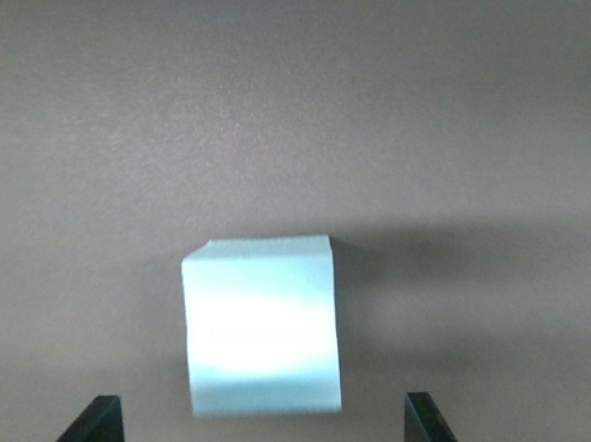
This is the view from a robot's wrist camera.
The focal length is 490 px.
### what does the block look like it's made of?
Hard to be certain, but its matte faces and slightly soft edges look like foam.

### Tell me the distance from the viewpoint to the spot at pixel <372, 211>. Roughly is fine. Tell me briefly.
From the viewpoint of this photo, the spot at pixel <372, 211> is 23 cm away.

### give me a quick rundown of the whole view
A single pale blue-white block sits on a plain grey surface, with a bright glare on its face and a shadow to its right. Two dark gripper fingertips poke in at the bottom left and bottom right. Nothing else is visible on the surface.

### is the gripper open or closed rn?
It's open, with the two fingertips spread well apart.

